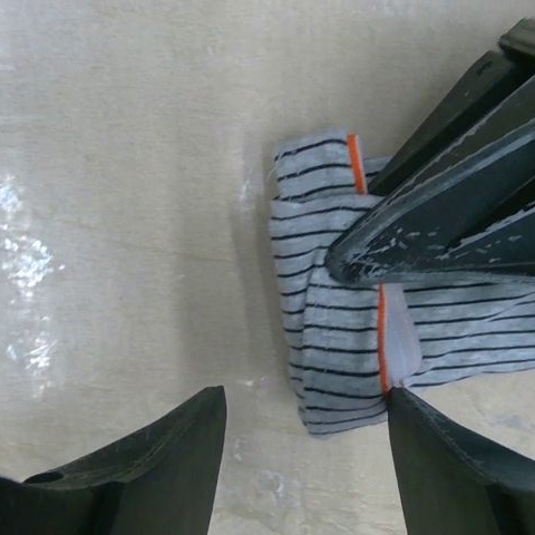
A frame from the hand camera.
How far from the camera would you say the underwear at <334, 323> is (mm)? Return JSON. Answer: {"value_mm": 155}
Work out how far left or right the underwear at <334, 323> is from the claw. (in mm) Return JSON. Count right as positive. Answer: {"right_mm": 9}
